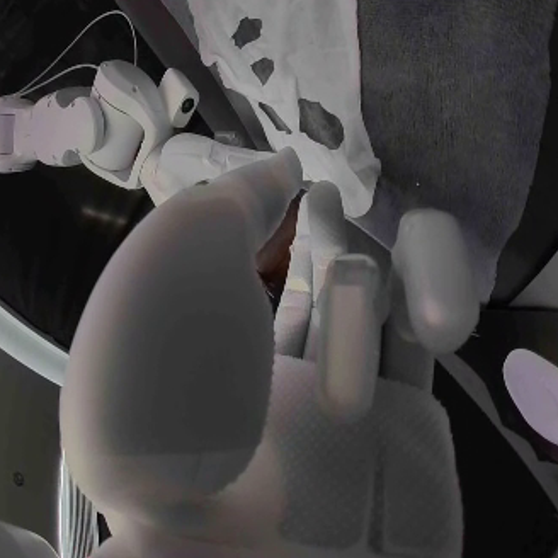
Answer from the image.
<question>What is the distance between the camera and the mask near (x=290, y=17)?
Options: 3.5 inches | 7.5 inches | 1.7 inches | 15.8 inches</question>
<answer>3.5 inches</answer>
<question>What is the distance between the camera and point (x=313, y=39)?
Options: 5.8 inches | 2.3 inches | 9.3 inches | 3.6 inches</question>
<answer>3.6 inches</answer>
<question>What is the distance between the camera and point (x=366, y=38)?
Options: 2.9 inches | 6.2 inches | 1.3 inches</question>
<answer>2.9 inches</answer>
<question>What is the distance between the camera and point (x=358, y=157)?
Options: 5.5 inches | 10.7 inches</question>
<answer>5.5 inches</answer>
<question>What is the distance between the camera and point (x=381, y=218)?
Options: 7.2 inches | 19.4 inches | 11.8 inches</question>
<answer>7.2 inches</answer>
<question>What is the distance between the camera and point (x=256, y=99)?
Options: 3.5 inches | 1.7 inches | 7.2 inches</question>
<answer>7.2 inches</answer>
